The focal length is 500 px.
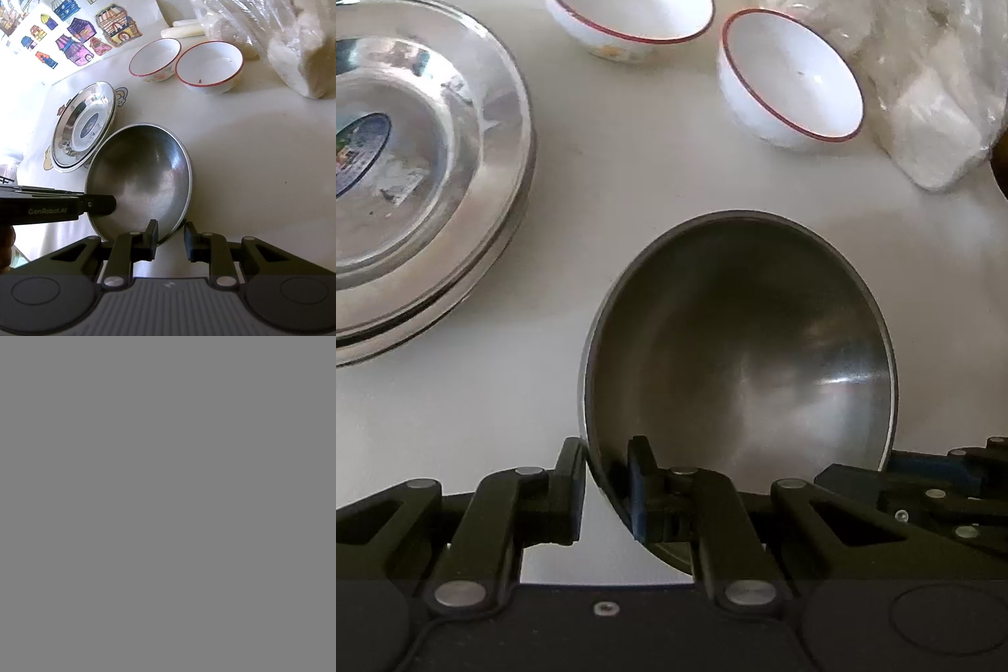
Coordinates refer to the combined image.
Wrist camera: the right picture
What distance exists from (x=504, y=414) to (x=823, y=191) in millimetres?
204

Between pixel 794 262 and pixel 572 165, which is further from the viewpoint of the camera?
pixel 572 165

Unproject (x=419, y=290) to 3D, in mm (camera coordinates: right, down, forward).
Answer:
(-84, -16, 149)

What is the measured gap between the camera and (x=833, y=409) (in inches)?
7.45

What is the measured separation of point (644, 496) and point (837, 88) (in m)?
0.247

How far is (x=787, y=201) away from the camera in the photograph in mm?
250

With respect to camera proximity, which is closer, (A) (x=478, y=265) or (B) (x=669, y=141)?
(A) (x=478, y=265)

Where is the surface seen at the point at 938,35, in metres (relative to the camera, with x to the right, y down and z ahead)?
(0.162, -0.172, 0.218)

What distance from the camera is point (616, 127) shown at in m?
0.220

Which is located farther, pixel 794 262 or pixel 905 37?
pixel 905 37

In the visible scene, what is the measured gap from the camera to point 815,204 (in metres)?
0.257

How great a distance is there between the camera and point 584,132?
8.41 inches

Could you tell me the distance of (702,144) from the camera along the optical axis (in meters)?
0.237

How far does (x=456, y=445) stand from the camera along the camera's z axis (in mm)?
169

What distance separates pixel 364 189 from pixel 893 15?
29.4 centimetres

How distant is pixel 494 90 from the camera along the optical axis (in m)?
0.171

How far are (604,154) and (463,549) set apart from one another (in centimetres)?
18.9
